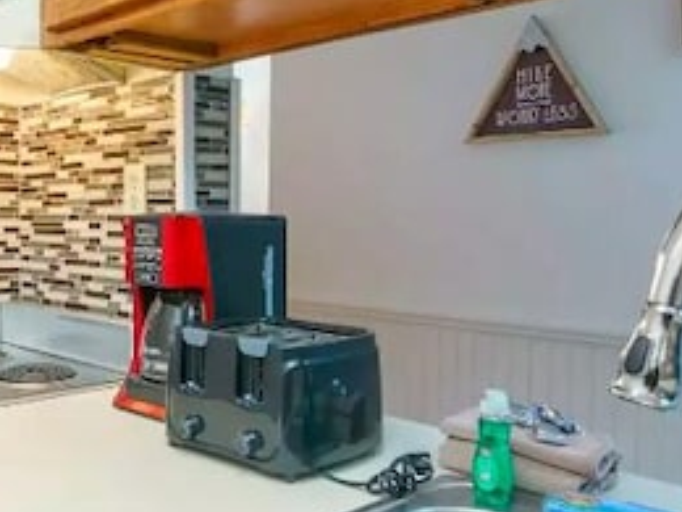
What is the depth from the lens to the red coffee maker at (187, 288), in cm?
128.9
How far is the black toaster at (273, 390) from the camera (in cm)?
104.6
